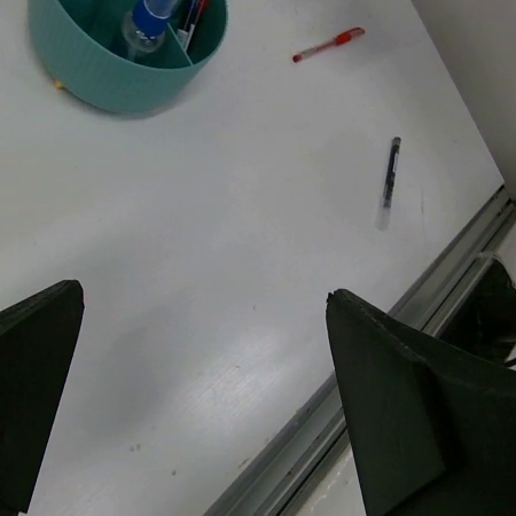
**The organizer near (73,29), left or right of the fingertips, and how much?
(A) right by 9.6 centimetres
(B) left by 9.6 centimetres**
B

